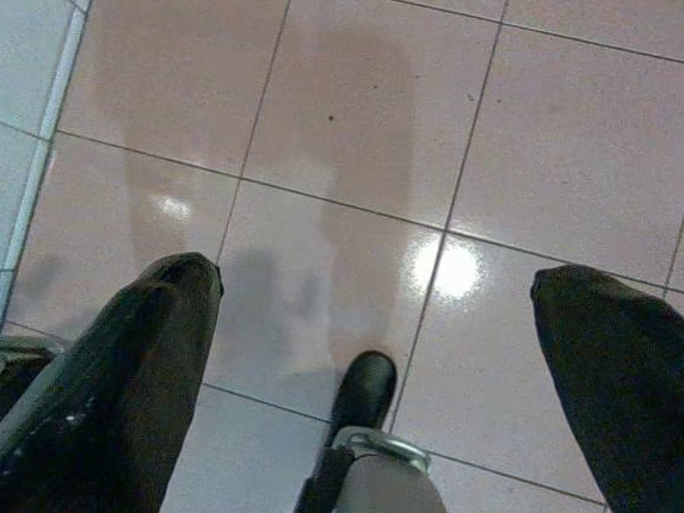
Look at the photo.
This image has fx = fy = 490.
Input: Measure how much further back the surface at (383,298) is relative to the surface at (683,477).
A. 37.4cm
B. 56.9cm
C. 86.5cm
Output: B. 56.9cm
Input: What's the depth of the surface at (644,366) in this frame?
A. 6.9cm
B. 10.4cm
Output: A. 6.9cm
Input: How far is the surface at (580,388) from me, looking through this camera?
A. 8.6cm
B. 18.1cm
Output: A. 8.6cm
